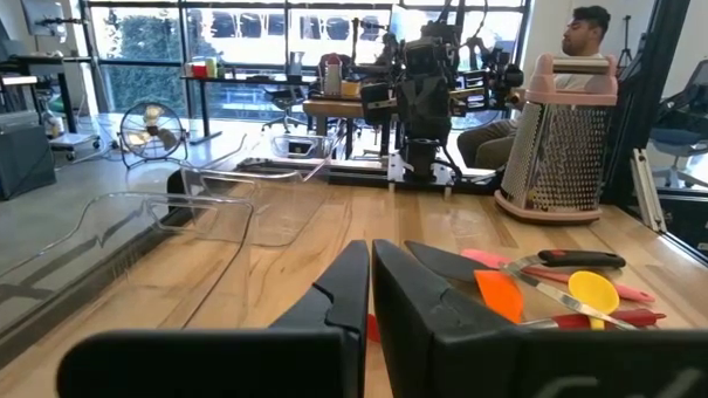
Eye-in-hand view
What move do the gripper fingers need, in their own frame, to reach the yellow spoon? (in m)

0.251 m right, 0.169 m down, 0.231 m forward

